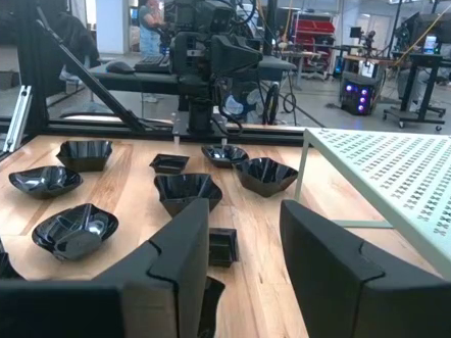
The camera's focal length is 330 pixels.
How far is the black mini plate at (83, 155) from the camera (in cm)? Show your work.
Actual span ≈ 8.7 cm
Edges: (56, 156), (109, 156)
Apparent span = 109 - 56 = 53 px
Depth = focal length · actual span / apparent span = 330 · 8.7 / 53 = 54.2 cm
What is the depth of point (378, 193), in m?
0.252
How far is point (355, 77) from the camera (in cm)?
426.5
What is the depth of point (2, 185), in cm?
50.4
